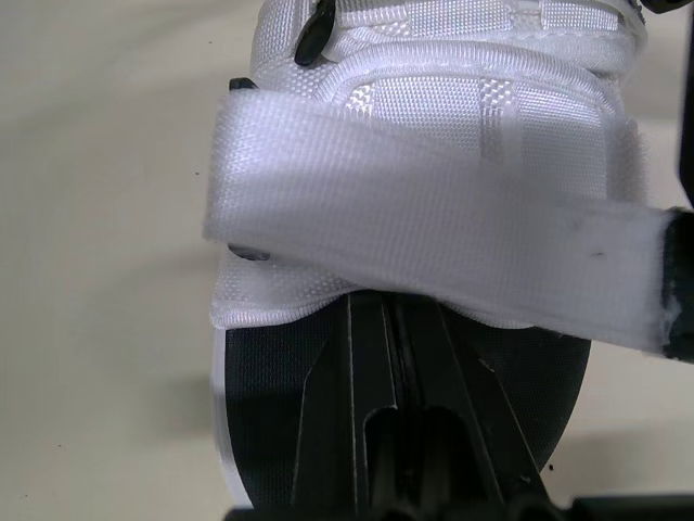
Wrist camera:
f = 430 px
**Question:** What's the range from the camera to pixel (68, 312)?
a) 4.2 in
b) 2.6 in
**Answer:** a) 4.2 in

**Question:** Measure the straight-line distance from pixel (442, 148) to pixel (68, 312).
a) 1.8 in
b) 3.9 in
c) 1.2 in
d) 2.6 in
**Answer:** b) 3.9 in

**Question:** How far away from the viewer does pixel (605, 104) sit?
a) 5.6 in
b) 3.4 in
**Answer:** b) 3.4 in

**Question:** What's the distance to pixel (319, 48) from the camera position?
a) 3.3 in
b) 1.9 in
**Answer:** a) 3.3 in

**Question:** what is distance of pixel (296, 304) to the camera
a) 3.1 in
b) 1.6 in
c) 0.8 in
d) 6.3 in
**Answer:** a) 3.1 in

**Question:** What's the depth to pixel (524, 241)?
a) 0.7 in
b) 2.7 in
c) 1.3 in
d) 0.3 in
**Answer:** b) 2.7 in

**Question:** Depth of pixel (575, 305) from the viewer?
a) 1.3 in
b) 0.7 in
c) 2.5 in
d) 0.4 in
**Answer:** c) 2.5 in

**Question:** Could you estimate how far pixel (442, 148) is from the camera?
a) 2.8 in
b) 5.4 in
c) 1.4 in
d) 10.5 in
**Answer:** a) 2.8 in

